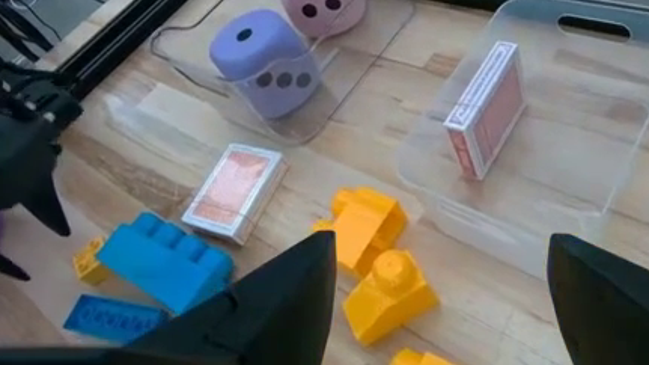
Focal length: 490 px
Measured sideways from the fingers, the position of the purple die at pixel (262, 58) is 138 millimetres to the left.
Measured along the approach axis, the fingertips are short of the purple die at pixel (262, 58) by 368 millimetres.
